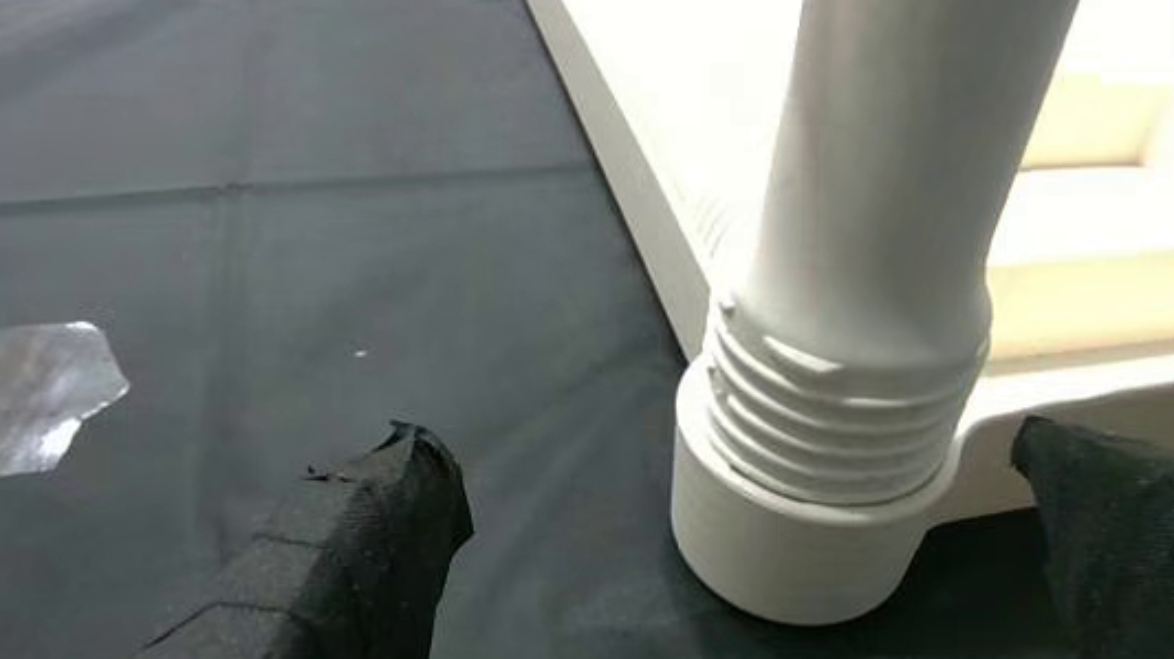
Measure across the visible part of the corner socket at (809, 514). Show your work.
Actual span ≈ 4.7 cm
Endpoints: (673, 479), (918, 543)
Span in pixels = √((918 - 673)² + (543 - 479)²) = 253 px
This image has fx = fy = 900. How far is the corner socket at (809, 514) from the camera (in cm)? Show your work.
Distance from the camera = focal length · actual span / span in pixels = 900 · 4.7 / 253 = 16.7 cm
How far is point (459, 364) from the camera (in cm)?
22.8
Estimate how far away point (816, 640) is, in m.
0.17
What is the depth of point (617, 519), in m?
0.19
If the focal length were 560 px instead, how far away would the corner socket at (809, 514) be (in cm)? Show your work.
Distance from the camera = focal length · actual span / span in pixels = 560 · 4.7 / 253 = 10.4 cm
